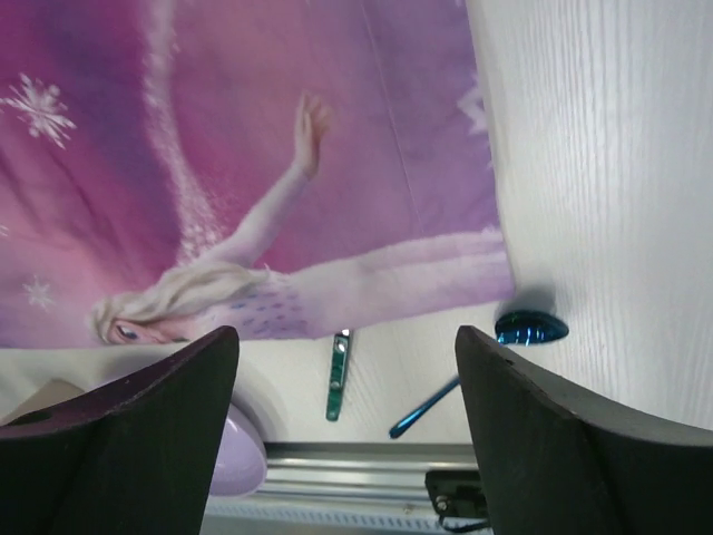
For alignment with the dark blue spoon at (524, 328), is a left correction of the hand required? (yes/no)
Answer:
No.
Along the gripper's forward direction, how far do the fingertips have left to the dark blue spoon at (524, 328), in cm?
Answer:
8 cm.
